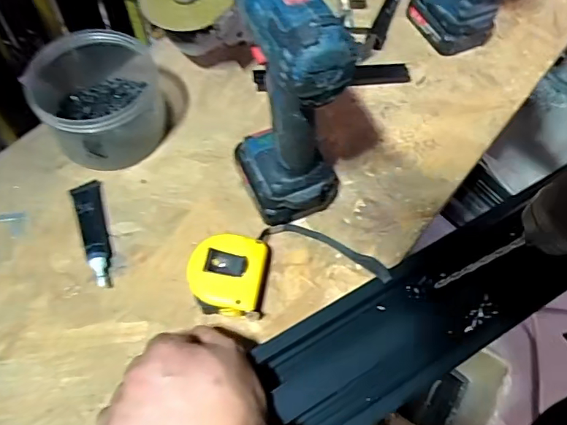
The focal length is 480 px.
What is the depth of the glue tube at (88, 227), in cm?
44.0
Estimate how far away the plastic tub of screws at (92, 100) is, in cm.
48.3
